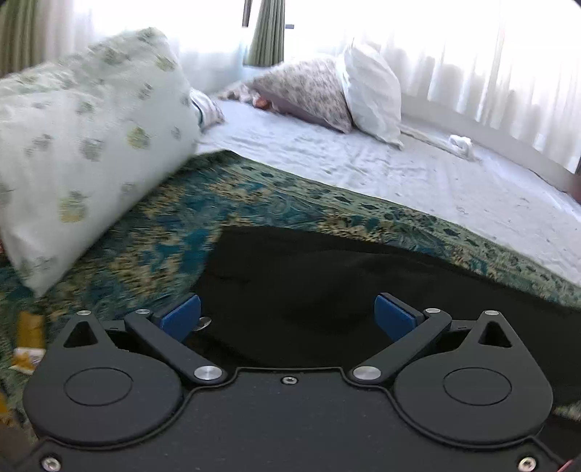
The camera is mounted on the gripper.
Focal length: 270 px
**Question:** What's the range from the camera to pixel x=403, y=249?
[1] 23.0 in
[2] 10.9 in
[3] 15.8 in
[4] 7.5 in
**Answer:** 3

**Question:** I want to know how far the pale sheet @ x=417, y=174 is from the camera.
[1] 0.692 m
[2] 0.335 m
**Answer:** 1

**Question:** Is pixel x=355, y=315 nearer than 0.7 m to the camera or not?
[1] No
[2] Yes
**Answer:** 2

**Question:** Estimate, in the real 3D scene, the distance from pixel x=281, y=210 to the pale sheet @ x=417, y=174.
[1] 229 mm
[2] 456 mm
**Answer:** 2

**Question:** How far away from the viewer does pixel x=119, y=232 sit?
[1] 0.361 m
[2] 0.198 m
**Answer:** 1

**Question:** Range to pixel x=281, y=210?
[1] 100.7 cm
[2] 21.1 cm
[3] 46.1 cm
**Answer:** 3

